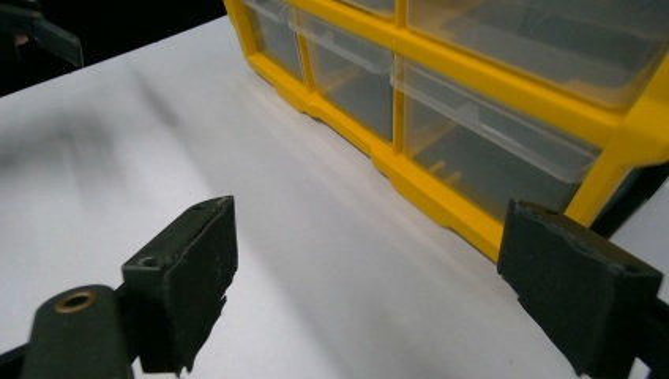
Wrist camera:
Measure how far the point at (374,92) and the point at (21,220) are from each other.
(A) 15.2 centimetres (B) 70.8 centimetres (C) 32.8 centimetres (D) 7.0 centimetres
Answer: C
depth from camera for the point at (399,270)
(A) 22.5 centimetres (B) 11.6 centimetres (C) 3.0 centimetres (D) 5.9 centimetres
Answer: A
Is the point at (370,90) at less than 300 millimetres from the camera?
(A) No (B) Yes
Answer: B
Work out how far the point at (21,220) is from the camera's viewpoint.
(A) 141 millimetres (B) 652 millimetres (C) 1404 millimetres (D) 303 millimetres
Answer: D
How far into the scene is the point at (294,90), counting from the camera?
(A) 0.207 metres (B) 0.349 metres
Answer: B
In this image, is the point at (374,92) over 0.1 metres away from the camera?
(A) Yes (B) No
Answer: A
